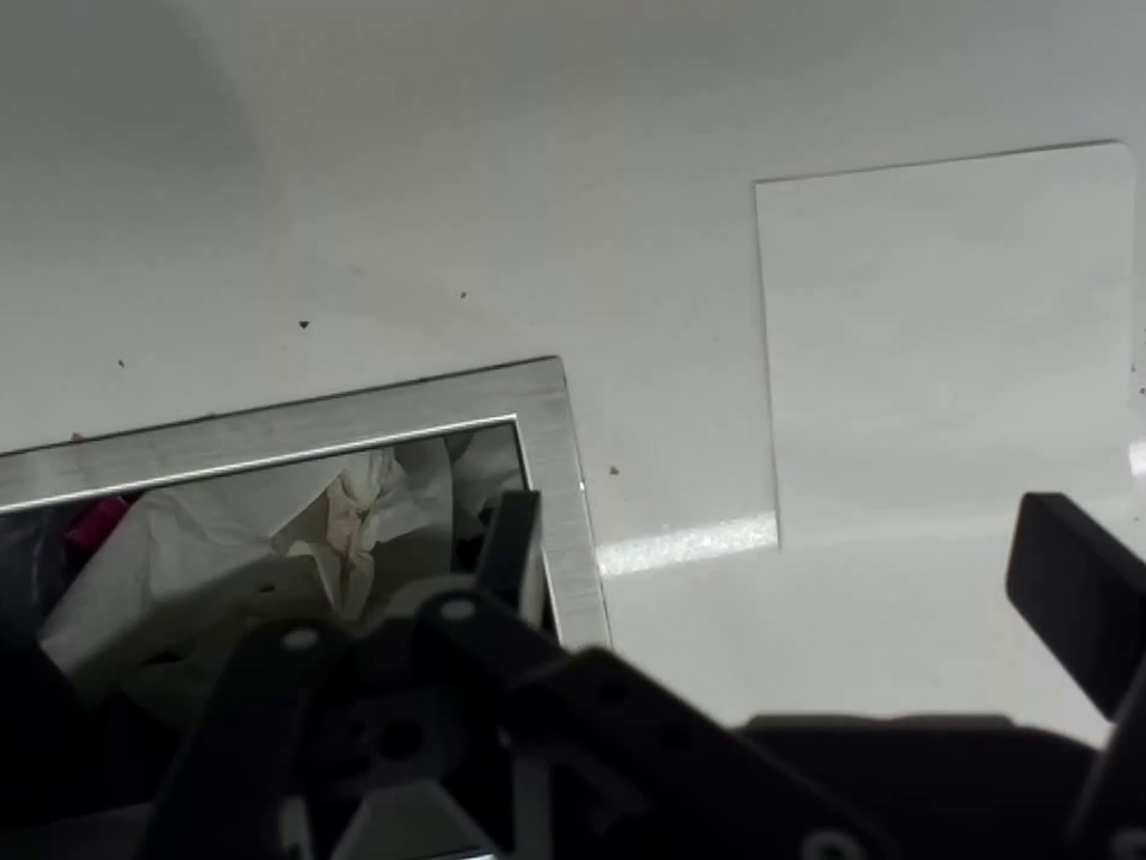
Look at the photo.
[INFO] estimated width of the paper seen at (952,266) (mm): 120
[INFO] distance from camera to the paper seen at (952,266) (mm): 278
